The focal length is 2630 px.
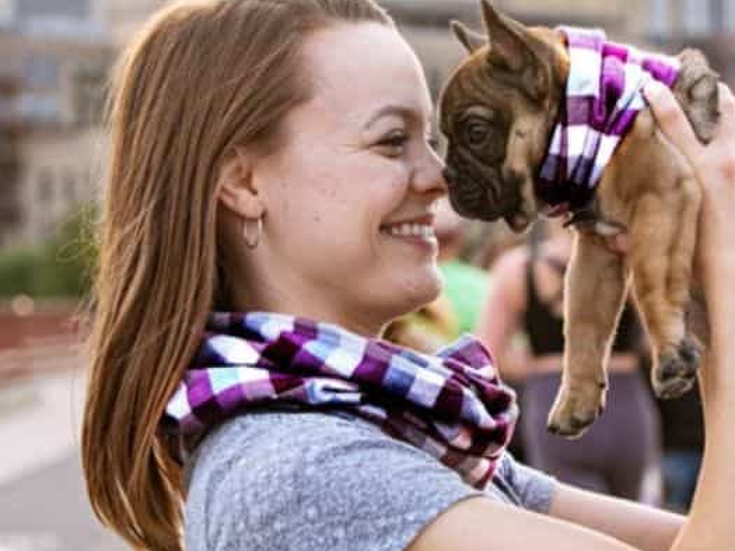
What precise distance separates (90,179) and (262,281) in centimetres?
74

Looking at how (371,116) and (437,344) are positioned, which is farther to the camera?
(437,344)

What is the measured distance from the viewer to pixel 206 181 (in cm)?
258

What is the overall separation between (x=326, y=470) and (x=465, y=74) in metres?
0.39

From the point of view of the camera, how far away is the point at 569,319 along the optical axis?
2.43 m

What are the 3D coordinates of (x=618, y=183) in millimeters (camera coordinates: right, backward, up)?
(223, -2336, 82)

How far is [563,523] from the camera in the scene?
2.35m

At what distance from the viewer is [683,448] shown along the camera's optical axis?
34.6 ft

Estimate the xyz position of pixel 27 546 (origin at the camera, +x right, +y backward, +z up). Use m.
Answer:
(-2.52, -19.64, -2.01)

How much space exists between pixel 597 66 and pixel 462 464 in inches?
17.0

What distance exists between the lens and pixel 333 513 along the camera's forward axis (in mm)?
2332

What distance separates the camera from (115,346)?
2.60 m

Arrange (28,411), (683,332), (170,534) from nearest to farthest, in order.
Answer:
(683,332) < (170,534) < (28,411)

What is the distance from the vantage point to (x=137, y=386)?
101 inches

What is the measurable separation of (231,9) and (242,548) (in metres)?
0.58

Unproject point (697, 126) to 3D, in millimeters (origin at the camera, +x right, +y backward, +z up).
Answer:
(304, -2408, 137)

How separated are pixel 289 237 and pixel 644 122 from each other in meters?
0.42

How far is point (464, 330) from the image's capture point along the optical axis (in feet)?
28.9

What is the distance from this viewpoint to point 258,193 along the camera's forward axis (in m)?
2.61

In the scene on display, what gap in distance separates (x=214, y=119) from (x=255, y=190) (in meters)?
0.09

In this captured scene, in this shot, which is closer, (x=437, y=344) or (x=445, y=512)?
(x=445, y=512)

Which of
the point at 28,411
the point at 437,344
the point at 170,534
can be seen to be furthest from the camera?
the point at 28,411
